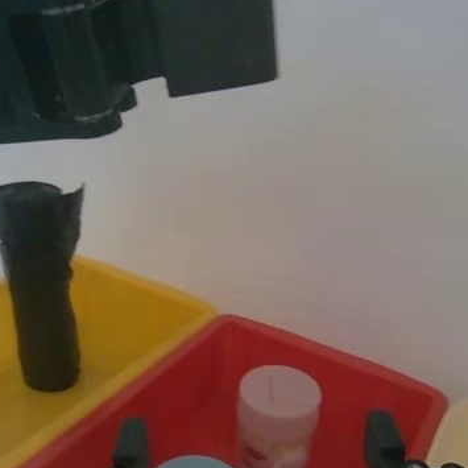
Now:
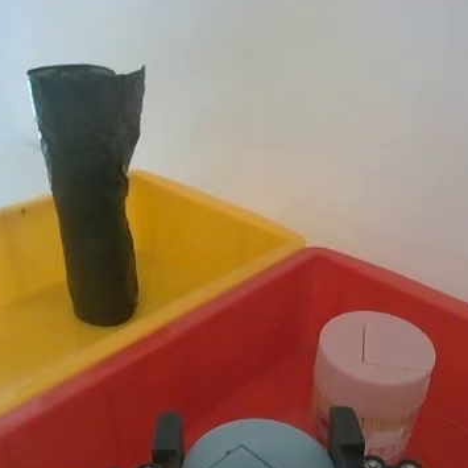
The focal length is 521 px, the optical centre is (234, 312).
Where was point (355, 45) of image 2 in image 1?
[243, 160]
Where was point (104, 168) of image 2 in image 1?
[54, 264]
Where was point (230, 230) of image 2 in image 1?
[154, 303]
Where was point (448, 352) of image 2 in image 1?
[330, 389]
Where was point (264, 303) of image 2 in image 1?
[192, 364]
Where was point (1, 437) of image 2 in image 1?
out of view
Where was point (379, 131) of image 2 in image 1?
[266, 222]
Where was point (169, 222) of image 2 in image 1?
[99, 297]
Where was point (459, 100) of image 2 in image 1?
[322, 204]
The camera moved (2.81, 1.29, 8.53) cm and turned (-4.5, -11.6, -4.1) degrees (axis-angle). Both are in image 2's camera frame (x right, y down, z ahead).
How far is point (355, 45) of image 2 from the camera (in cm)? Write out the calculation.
In image 1: (243, 160)
Lens distortion: small
With the camera's turn undone = (243, 160) rotated by (4.5, 11.6, 4.1) degrees = (365, 115)
Shift in y = 115 - 45 = 70 px
Pixels from centre = 115 - 312 = -197 px
Depth = (focal length * move down - pixels from centre * move ahead) / shift = (521 * 1.29 - (-197) * 8.53) / 70 = (672.09 - (-1680.41)) / 70 = 2352.5 / 70 = 33.6 cm
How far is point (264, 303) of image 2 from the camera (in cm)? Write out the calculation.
In image 1: (192, 364)
Lens distortion: small
With the camera's turn undone = (192, 364) rotated by (4.5, 11.6, 4.1) degrees = (296, 324)
Shift in x = 296 - 264 = 32 px
Pixels from centre = 296 - 234 = 62 px
Depth = (focal length * move right - pixels from centre * move ahead) / shift = (521 * 2.81 - 62 * 8.53) / 32 = (1464.01 - 528.86) / 32 = 935.15 / 32 = 29.2 cm
